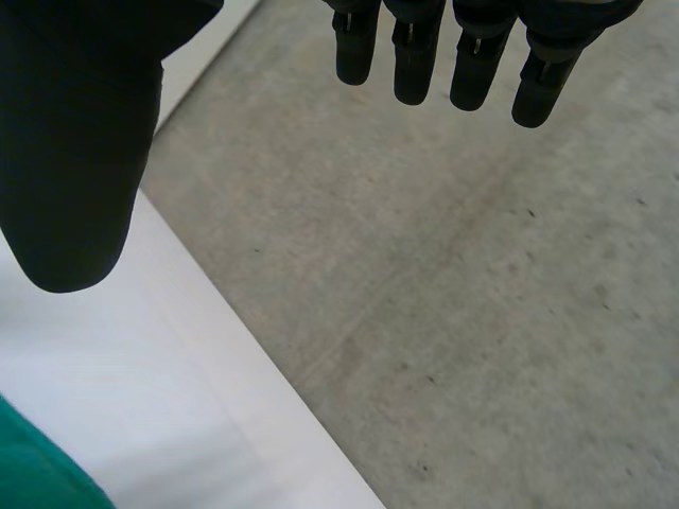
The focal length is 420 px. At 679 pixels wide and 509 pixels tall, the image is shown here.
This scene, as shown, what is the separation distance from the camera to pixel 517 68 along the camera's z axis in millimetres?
597

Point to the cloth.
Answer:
[37, 471]
